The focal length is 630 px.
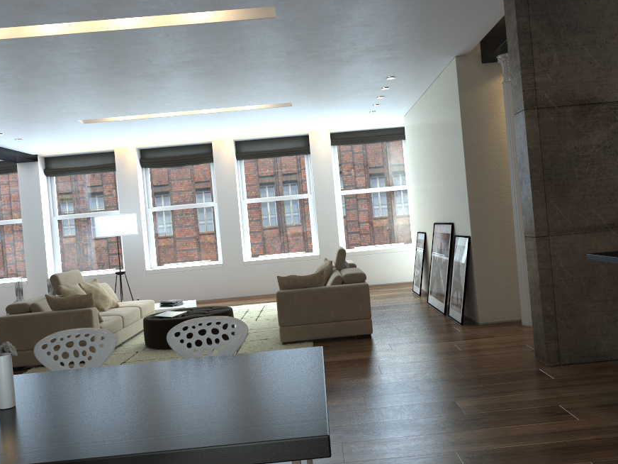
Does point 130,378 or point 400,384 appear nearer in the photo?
point 130,378

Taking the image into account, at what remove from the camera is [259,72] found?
695 cm

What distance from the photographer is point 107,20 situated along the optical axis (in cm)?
516

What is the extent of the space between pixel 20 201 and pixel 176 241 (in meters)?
2.96

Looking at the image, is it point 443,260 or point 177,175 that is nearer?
point 443,260

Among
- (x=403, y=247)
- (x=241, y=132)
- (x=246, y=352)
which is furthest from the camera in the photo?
(x=403, y=247)

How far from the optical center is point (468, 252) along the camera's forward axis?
6.98 m

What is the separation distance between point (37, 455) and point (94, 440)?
149 millimetres

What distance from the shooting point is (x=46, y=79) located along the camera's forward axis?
257 inches

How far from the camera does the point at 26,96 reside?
7205mm

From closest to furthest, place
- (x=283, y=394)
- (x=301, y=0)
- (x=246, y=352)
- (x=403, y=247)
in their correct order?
(x=283, y=394) < (x=301, y=0) < (x=246, y=352) < (x=403, y=247)

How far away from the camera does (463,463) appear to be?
10.5 ft

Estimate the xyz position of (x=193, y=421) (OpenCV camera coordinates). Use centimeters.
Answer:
(-35, 57, 190)

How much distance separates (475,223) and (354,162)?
5589 millimetres

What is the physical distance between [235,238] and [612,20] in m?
8.25

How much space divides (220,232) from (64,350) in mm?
8635

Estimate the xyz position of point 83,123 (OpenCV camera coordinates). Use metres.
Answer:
(-3.23, -1.56, 9.12)

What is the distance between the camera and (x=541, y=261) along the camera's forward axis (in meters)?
4.89

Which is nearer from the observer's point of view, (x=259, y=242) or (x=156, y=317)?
(x=156, y=317)

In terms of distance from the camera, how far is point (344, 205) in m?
12.3

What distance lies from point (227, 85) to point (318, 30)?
2.13m

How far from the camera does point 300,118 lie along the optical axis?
33.4 feet

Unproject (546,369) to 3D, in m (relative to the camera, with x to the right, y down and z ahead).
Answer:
(1.84, 1.06, 4.84)
